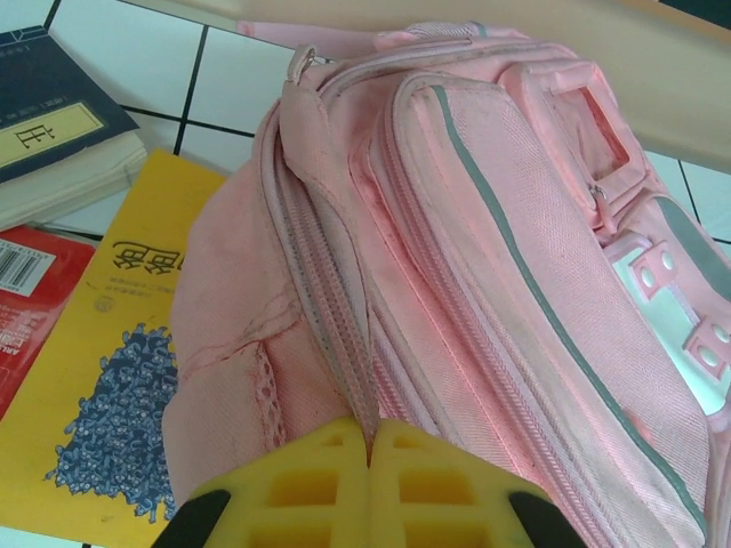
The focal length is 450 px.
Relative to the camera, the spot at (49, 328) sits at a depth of 230 mm.
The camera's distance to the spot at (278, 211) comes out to 105 mm.
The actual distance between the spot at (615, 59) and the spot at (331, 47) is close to 266 mm.
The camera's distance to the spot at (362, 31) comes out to 395 mm.
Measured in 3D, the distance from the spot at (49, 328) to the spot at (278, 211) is 193 mm.
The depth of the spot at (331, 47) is 387 mm.
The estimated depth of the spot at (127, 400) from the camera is 228 mm.
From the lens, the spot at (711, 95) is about 459 mm away.
